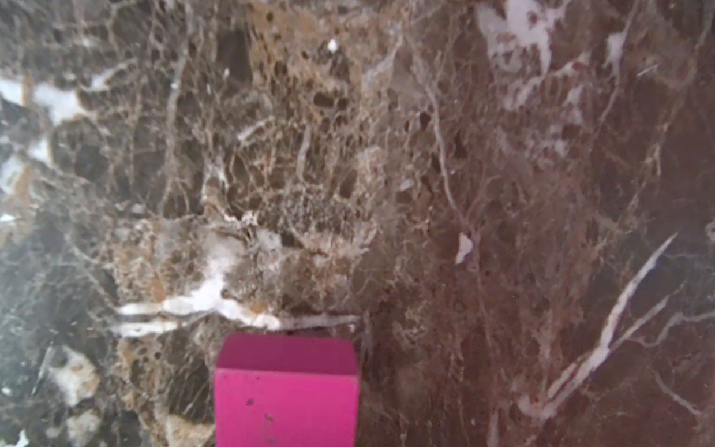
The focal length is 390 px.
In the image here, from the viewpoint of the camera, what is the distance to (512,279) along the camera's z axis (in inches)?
5.67

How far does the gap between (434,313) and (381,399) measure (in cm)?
3.2

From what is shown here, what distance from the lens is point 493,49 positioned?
13.0 centimetres

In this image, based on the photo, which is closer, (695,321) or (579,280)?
(579,280)

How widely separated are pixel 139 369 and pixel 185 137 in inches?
2.44

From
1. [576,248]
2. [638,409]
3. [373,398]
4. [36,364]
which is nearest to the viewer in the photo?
[36,364]

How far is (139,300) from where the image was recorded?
0.096 metres

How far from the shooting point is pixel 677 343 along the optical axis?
179 mm

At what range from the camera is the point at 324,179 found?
0.113 metres

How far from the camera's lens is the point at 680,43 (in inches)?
6.19

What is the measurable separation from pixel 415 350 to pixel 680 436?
0.443 feet

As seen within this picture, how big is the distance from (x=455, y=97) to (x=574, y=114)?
44mm

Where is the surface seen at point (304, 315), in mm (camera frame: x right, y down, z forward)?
(-17, 26, 116)

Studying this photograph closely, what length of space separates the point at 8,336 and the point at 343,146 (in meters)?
0.102

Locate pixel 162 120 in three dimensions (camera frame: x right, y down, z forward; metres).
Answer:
(-0.050, -0.025, 0.094)

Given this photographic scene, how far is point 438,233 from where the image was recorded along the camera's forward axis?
0.130 m

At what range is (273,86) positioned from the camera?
10.5 centimetres

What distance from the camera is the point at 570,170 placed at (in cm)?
14.7

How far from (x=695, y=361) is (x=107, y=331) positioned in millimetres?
222

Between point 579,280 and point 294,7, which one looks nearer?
point 294,7

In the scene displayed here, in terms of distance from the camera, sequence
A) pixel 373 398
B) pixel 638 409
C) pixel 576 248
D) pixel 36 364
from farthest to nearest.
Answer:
1. pixel 638 409
2. pixel 576 248
3. pixel 373 398
4. pixel 36 364

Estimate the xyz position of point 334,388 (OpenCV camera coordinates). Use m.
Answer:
(-0.005, 0.031, 0.078)

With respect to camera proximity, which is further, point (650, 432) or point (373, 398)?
point (650, 432)
